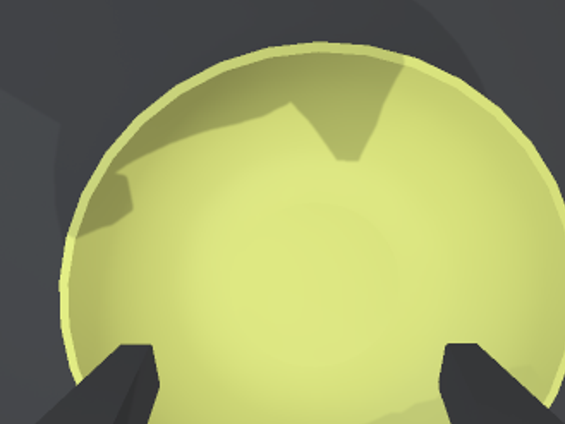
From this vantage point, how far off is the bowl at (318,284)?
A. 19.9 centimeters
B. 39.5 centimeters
A.
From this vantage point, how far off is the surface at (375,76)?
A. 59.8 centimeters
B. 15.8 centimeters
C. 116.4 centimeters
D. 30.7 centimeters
B.
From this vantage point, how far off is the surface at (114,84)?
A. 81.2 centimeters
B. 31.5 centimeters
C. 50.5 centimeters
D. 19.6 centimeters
D.
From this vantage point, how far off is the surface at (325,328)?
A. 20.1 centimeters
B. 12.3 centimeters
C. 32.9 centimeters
A.
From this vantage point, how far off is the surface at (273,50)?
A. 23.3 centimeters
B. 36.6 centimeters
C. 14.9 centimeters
C.
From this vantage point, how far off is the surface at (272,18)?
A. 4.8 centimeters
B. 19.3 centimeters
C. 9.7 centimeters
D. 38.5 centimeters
B.
